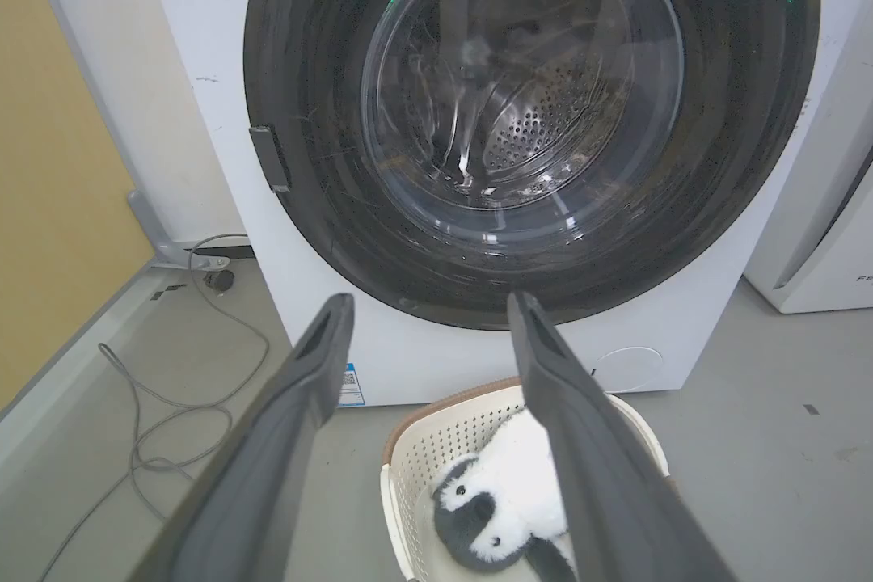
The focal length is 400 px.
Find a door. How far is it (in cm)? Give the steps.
Position in the image: (331, 227)
Edge pixels: (261, 165), (773, 165)
Span in the image = 773 - 261 = 512 px
Physical span ≈ 48.7 cm
Depth = focal length · physical span / span in the image = 400 · 48.7 / 512 = 38.0 cm
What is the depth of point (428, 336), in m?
0.56
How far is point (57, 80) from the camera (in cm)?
75.7
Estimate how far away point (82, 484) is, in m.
0.63
